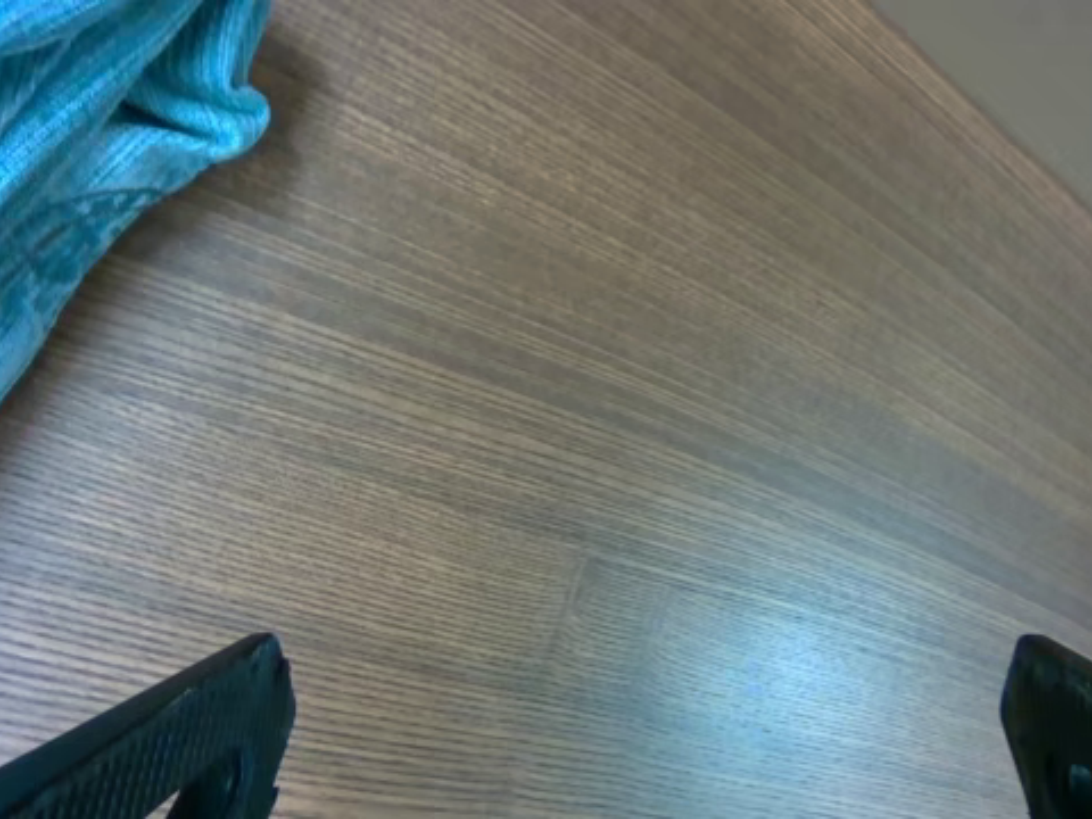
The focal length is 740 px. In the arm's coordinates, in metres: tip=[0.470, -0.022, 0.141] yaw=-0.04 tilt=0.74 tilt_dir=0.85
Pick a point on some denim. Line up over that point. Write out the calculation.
Denim: at (89, 94)
Where the gripper would land: (402, 558)
Error right in the image ≈ -0.078 m
Error up in the image ≈ 0.105 m
Image right, in the arm's axes = (cos(yaw), sin(yaw)) = (cos(-0.04), sin(-0.04)) = (0.999, -0.040)
Image up, in the arm's axes = (-sin(yaw), cos(yaw)) = (0.040, 0.999)
Move = error right × image right + error up × image up = -0.078 × (0.999, -0.040) + 0.105 × (0.040, 0.999) = (-0.074, 0.108) m
New position = tip + move = (0.470, -0.022) + (-0.074, 0.108) = (0.396, 0.086) m
Length of the move = √((-0.074)² + 0.108²) = 0.131 m
Lined up already (within 0.02 m)? 0.131 ≥ 0.02, so no
